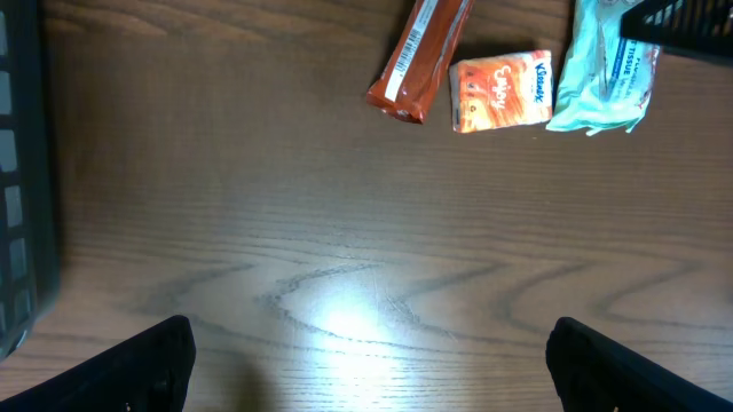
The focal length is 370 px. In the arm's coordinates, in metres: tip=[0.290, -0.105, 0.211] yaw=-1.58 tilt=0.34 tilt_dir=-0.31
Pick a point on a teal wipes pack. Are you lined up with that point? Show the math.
Teal wipes pack: at (607, 80)
Where the gripper would land: (341, 211)
Gap right in the image ≈ 0.195 m
Gap up in the image ≈ 0.104 m
Image right, in the arm's axes = (cos(yaw), sin(yaw)) = (cos(-1.58), sin(-1.58)) = (-0.009, -1.000)
Image up, in the arm's axes = (-sin(yaw), cos(yaw)) = (1.000, -0.009)
Move = gap right * image right + gap up * image up = 0.195 * (-0.009, -1.000) + 0.104 * (1.000, -0.009) = (0.102, -0.196) m
Target = tip + move = (0.290, -0.105) + (0.102, -0.196) = (0.392, -0.301) m
Length of the move = sqrt(0.102^2 + (-0.196)^2) = 0.221 m
Lined up (within 0.02 m)? 0.221 >= 0.02, so no
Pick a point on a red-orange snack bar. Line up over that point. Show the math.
Red-orange snack bar: at (401, 93)
Where the gripper would land: (341, 211)
Gap right in the image ≈ 0.044 m
Gap up in the image ≈ 0.094 m
Image right, in the arm's axes = (cos(yaw), sin(yaw)) = (cos(-1.58), sin(-1.58)) = (-0.009, -1.000)
Image up, in the arm's axes = (-sin(yaw), cos(yaw)) = (1.000, -0.009)
Move = gap right * image right + gap up * image up = 0.044 * (-0.009, -1.000) + 0.094 * (1.000, -0.009) = (0.094, -0.045) m
Target = tip + move = (0.290, -0.105) + (0.094, -0.045) = (0.384, -0.150) m
Length of the move = sqrt(0.094^2 + (-0.045)^2) = 0.104 m
Already lined up (within 0.02 m)? 0.104 >= 0.02, so no
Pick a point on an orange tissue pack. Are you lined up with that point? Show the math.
Orange tissue pack: at (499, 85)
Where the gripper would land: (341, 211)
Gap right in the image ≈ 0.117 m
Gap up in the image ≈ 0.100 m
Image right, in the arm's axes = (cos(yaw), sin(yaw)) = (cos(-1.58), sin(-1.58)) = (-0.009, -1.000)
Image up, in the arm's axes = (-sin(yaw), cos(yaw)) = (1.000, -0.009)
Move = gap right * image right + gap up * image up = 0.117 * (-0.009, -1.000) + 0.100 * (1.000, -0.009) = (0.099, -0.118) m
Target = tip + move = (0.290, -0.105) + (0.099, -0.118) = (0.389, -0.223) m
Length of the move = sqrt(0.099^2 + (-0.118)^2) = 0.154 m
Lined up (within 0.02 m)? 0.154 >= 0.02, so no
